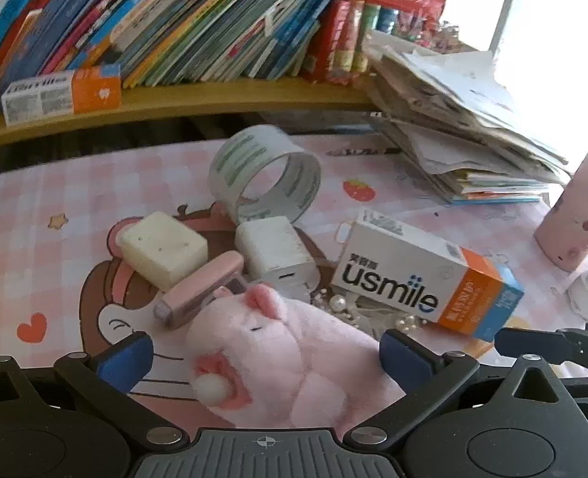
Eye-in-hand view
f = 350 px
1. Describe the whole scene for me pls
A black gripper with dark blue pads is around a pink plush toy on a pink and white tablecloth. Small white blocks, a roll of tape and a printed box sit behind the toy. Farther back there's a shelf of thin books and a messy stack of papers.
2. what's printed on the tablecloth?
It has pink and white checks with small hearts, stars and strawberries.
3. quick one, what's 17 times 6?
17 times 6 is 102.
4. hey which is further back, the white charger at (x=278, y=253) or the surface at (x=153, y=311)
white charger at (x=278, y=253)
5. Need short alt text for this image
Gripper around plush toy on cluttered table
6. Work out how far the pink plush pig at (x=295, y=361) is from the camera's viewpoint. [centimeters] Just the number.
13.2
